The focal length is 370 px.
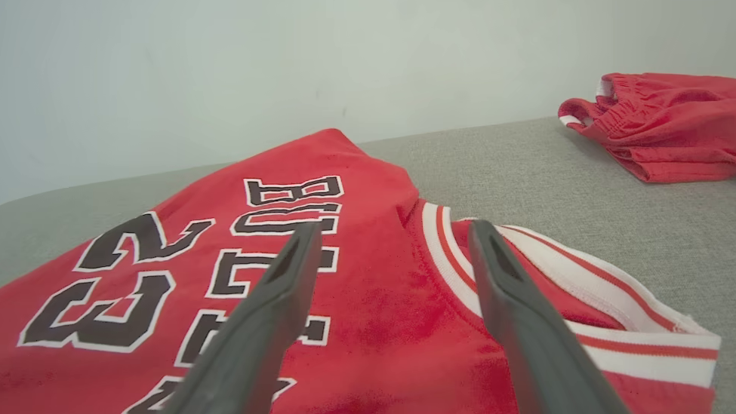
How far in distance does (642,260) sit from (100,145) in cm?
79.3

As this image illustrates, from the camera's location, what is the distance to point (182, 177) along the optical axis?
1.456 ft

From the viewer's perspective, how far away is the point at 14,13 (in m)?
0.58

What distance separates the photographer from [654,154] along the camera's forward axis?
24.1cm

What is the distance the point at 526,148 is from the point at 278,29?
39.6 cm

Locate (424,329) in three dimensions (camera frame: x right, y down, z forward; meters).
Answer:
(0.027, 0.058, 0.167)

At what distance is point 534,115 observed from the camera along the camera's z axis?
1.771 ft

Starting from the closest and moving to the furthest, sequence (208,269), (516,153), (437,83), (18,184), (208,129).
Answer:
(208,269)
(516,153)
(437,83)
(208,129)
(18,184)

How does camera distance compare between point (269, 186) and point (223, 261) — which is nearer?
point (223, 261)

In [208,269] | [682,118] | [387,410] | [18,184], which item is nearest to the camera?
[387,410]

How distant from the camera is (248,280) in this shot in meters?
0.19

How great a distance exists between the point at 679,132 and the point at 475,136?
18.4 centimetres

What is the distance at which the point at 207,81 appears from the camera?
0.59 m

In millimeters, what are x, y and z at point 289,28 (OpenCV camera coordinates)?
(-109, -252, 535)

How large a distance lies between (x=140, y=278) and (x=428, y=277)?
158 mm

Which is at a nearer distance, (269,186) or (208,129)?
(269,186)

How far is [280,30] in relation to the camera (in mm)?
537

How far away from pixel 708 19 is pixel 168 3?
74.8 cm

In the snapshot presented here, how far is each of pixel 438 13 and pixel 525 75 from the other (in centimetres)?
15.2

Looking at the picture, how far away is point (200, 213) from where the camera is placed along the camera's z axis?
0.808ft

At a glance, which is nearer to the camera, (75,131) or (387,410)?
(387,410)

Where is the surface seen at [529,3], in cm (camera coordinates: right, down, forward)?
(21.6, -27.4, 47.1)

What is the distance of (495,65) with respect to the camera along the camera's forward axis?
1.689 ft
